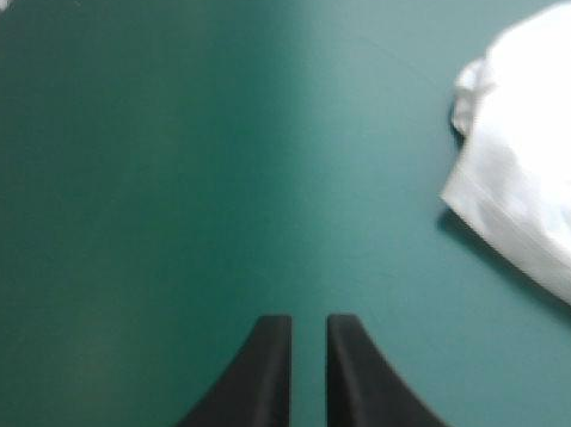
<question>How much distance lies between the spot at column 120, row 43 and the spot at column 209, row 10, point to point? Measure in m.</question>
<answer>Approximately 0.097m.</answer>
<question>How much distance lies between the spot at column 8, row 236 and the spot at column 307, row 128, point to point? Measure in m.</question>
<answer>Approximately 0.212m.</answer>
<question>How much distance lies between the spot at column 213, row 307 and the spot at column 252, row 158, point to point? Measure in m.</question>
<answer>Approximately 0.129m.</answer>
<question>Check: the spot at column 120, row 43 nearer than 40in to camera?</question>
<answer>Yes.</answer>
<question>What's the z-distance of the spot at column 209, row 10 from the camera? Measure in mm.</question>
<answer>Approximately 586mm.</answer>
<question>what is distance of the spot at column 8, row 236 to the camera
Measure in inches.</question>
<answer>Approximately 14.7in.</answer>
